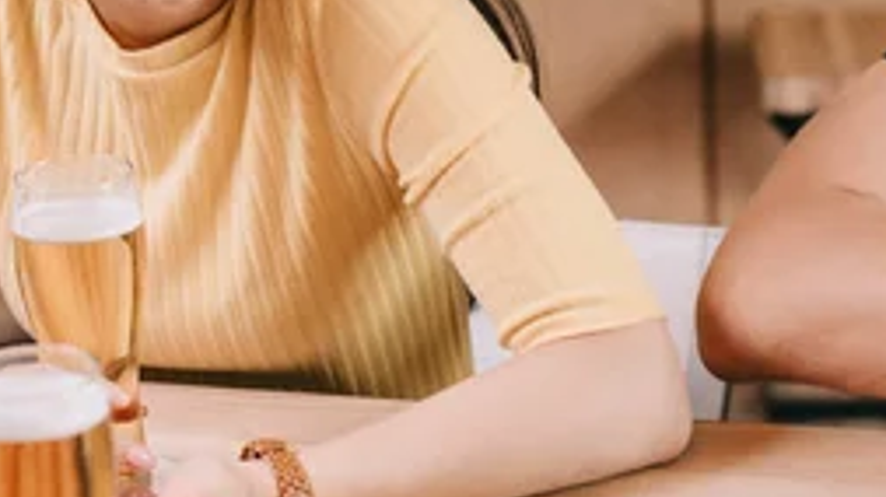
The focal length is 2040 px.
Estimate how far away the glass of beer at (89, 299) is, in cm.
136.9
